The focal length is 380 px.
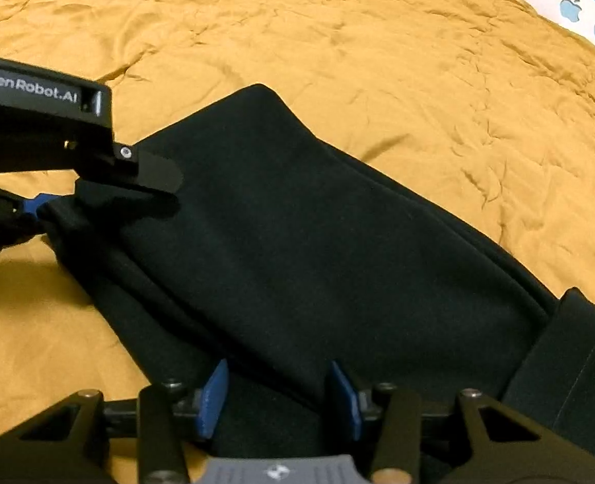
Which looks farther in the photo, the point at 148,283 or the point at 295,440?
the point at 148,283

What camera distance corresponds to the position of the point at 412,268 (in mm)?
153

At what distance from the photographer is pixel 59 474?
0.153 ft

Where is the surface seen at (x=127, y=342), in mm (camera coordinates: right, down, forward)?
(-68, 39, 140)

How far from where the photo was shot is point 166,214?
0.545 ft

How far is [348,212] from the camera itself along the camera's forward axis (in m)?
0.168

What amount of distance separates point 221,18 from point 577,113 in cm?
67.2

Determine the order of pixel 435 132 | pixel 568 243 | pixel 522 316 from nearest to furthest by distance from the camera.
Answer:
1. pixel 522 316
2. pixel 568 243
3. pixel 435 132

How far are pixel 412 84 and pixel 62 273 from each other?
0.375 m

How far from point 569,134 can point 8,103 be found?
0.629 m

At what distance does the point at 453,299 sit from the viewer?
0.147m

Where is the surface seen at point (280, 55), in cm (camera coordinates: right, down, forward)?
(-1.5, -18.3, 34.9)

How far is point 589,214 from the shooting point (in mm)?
277

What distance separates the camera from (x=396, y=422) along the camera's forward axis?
77mm

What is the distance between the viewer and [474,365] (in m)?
0.137

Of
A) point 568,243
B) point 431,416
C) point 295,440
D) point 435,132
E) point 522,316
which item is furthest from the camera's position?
point 435,132

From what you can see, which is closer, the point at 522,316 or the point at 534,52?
the point at 522,316

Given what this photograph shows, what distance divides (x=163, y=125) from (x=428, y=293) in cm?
18.7

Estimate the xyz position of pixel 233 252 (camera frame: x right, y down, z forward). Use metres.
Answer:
(-0.027, 0.004, 0.162)

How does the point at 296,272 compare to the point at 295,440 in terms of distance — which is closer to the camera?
the point at 295,440

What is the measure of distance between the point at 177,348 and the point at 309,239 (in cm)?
6.8

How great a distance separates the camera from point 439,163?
271 millimetres

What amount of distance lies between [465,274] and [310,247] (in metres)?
0.066
